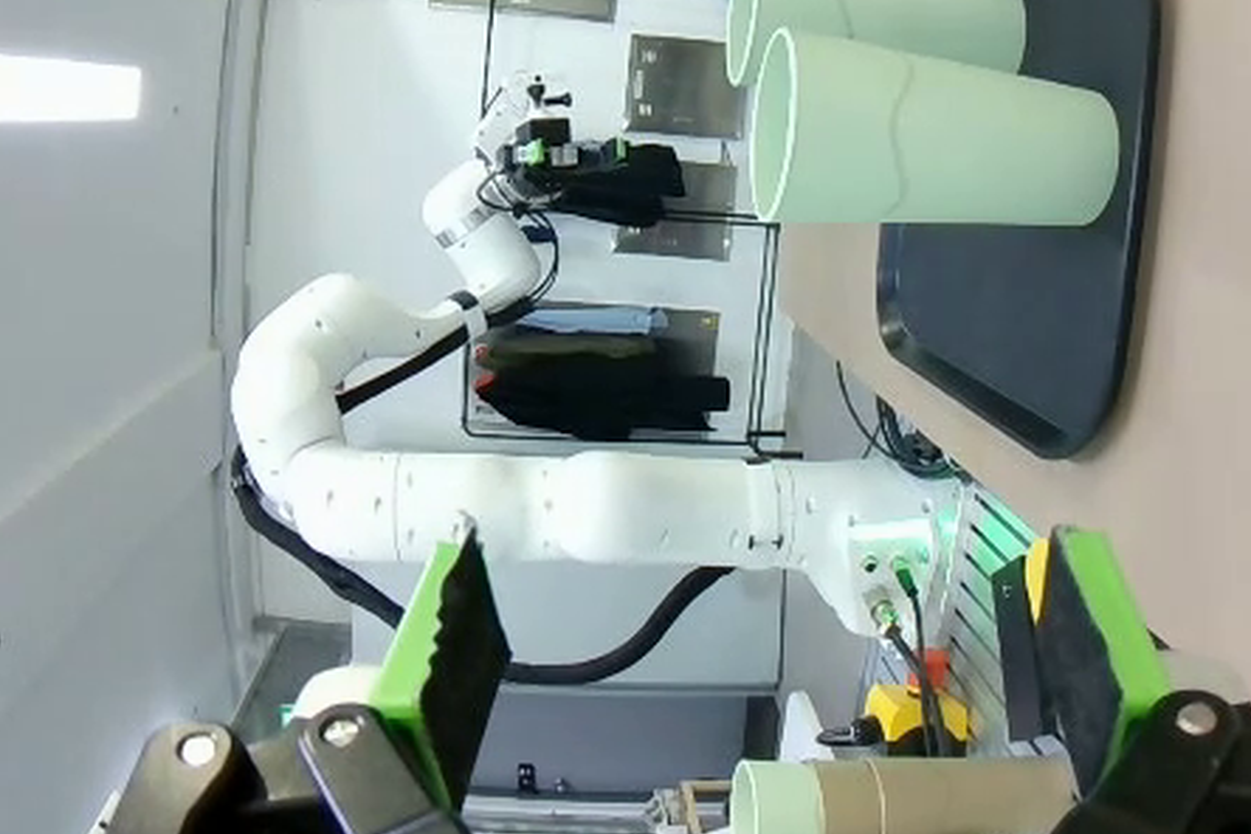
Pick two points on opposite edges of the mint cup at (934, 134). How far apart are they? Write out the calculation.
Real span: about 7.2 cm
Edges: (933, 220), (935, 56)
Apparent span = sqrt((935 - 933)^2 + (220 - 56)^2) = 164 px
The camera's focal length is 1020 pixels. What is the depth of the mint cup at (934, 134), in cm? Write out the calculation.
Distance from the camera = focal length * real span / apparent span = 1020 * 7.2 / 164 = 44.8 cm
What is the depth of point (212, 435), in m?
3.799
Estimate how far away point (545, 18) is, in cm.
422.9
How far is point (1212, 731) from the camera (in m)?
0.091
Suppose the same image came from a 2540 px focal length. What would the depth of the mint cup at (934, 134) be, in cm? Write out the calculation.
Distance from the camera = focal length * real span / apparent span = 2540 * 7.2 / 164 = 111.5 cm
